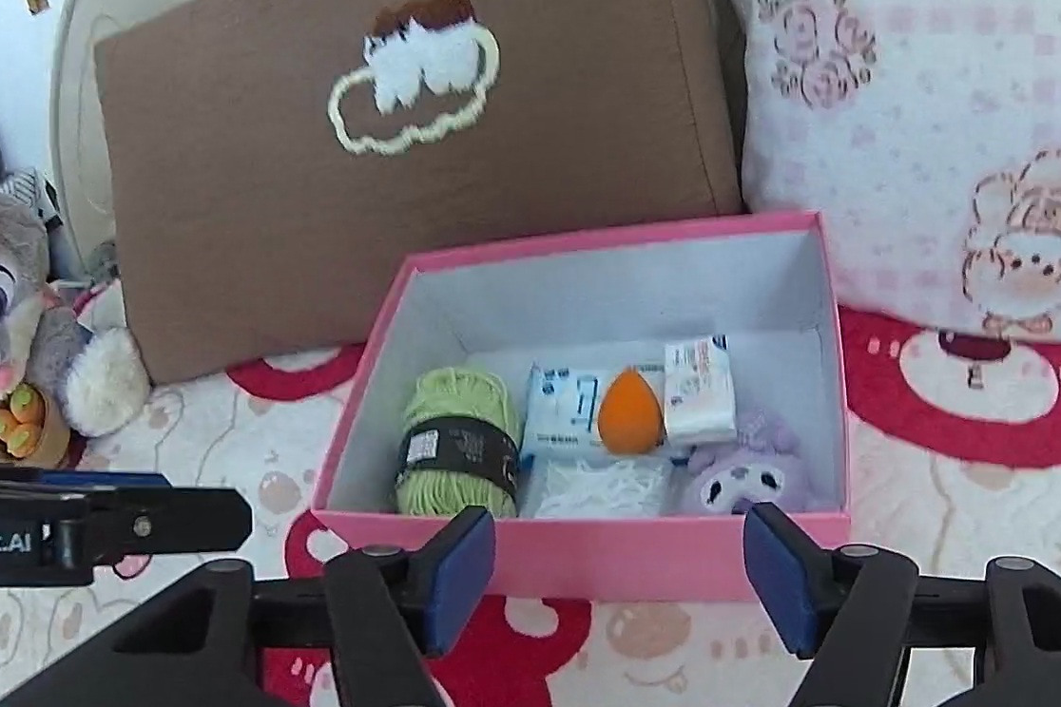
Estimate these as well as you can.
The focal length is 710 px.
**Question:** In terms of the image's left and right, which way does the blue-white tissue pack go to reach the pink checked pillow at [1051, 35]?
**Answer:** right

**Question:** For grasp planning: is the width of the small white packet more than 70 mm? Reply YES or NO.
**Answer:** NO

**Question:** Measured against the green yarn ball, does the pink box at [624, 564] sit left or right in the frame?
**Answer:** right

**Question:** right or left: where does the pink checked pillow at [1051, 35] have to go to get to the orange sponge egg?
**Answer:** left

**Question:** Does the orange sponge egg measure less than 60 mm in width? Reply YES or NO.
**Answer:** YES

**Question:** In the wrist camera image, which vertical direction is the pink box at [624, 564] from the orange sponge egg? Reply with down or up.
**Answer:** down

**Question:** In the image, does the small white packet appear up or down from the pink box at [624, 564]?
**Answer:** up

